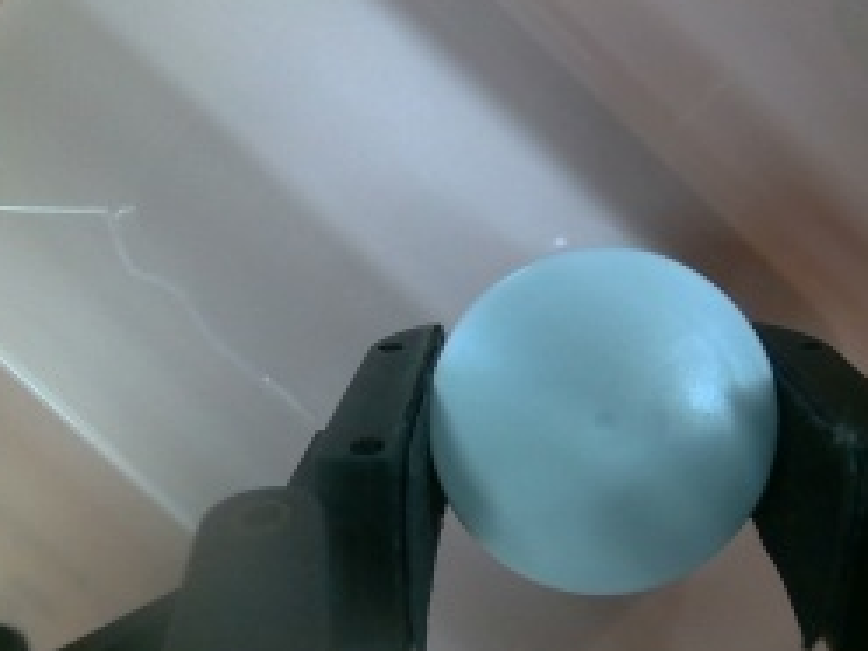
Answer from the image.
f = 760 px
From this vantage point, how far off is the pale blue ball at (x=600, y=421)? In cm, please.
8.5 cm

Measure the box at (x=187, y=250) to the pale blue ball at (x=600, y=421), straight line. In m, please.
0.130 m

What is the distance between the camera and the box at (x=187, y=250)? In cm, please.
17.7 cm

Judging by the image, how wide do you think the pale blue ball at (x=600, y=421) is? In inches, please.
1.6 in

